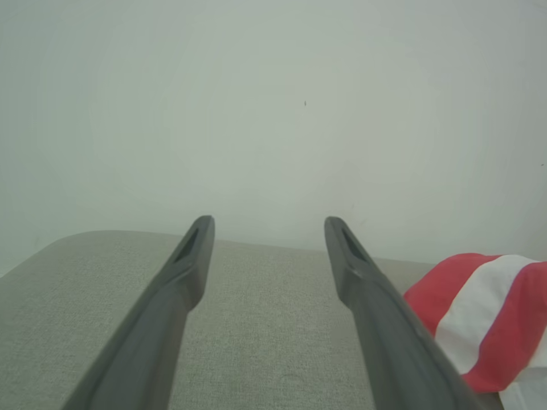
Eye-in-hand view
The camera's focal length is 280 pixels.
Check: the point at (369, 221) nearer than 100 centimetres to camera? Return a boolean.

True

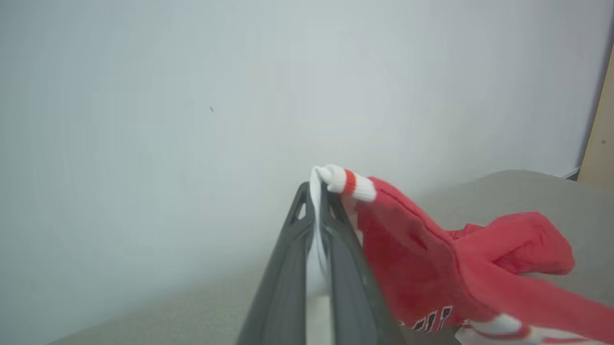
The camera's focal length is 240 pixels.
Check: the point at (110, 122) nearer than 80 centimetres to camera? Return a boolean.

True

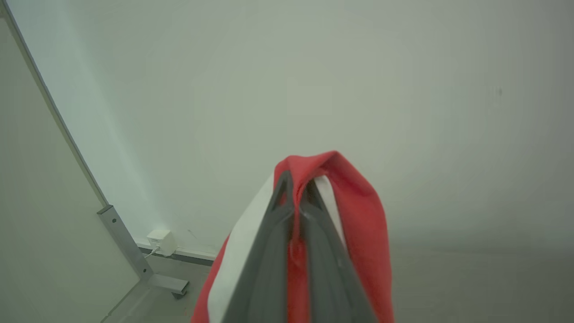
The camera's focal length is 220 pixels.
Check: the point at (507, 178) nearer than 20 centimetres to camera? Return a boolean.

False

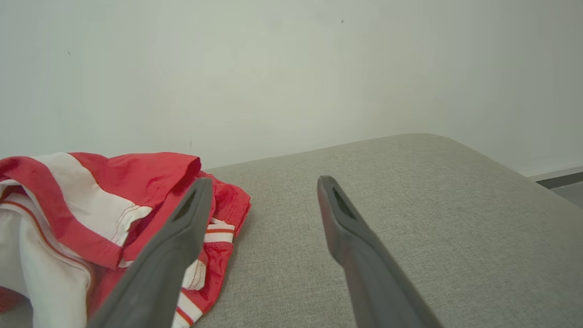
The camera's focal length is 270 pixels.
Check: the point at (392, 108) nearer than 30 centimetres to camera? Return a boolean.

False

